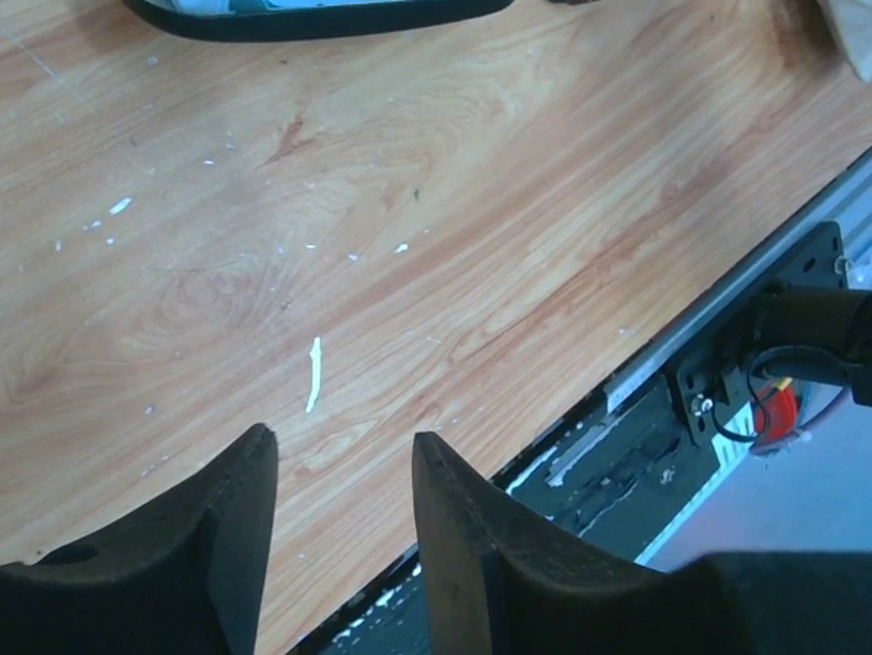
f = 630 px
[request] How much left-right adjustment before the fingers are lined up with the beige cloth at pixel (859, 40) in mm? Tell me briefly.
[reply] I'd say 307 mm to the right.
[request] How far forward of the tool tip is the beige cloth, along the tool axis in mm? Tell me briefly.
[reply] 314 mm or so.
